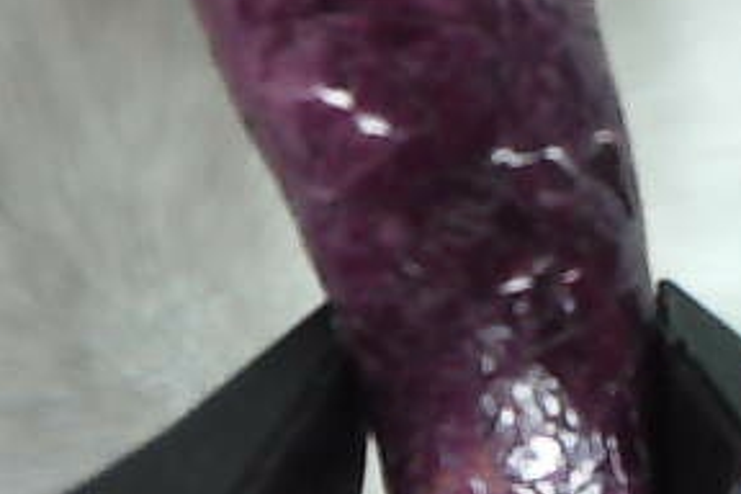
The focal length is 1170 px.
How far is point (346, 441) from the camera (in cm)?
11.4
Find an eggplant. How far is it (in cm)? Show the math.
Pixel: (443, 214)
Edges: (299, 223), (619, 109)
Size in the image = √((619 - 299)² + (223 - 109)²) = 340 px
True size ≈ 3.0 cm
Distance from the camera = focal length · true size / size in the image = 1170 · 3.0 / 340 = 10.3 cm
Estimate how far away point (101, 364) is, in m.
0.180
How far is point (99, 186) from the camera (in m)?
0.178
